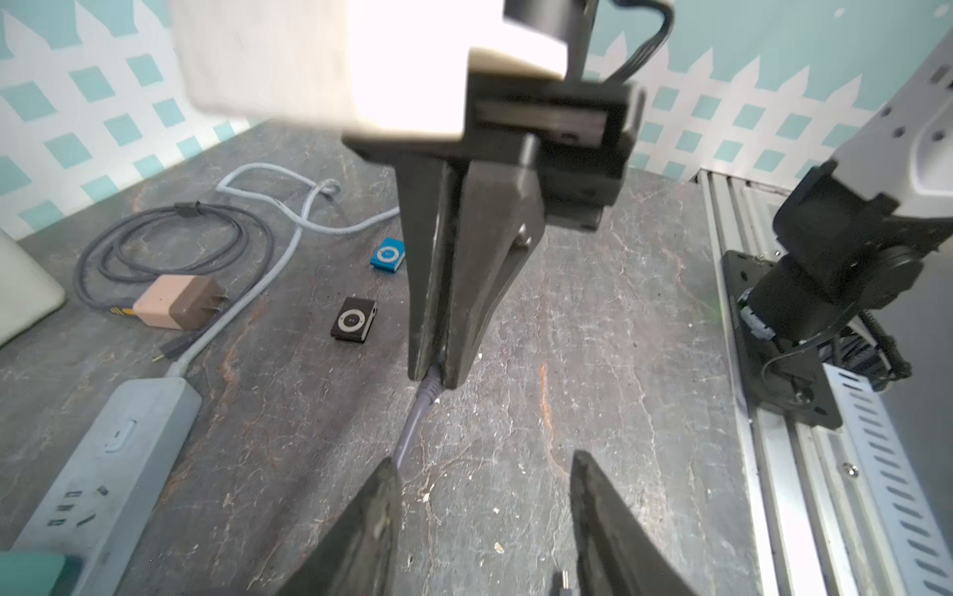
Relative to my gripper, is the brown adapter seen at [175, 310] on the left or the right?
left
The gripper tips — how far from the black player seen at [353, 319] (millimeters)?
236 mm
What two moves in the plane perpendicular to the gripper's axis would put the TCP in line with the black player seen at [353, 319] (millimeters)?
left by 115 mm and down by 70 mm
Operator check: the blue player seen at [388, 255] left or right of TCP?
left
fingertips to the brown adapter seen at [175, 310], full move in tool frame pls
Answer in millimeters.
left by 253 mm, down by 51 mm and forward by 176 mm
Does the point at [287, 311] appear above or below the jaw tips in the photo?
above
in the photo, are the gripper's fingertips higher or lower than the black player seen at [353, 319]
lower
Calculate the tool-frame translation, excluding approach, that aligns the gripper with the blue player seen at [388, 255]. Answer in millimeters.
left by 99 mm and down by 43 mm
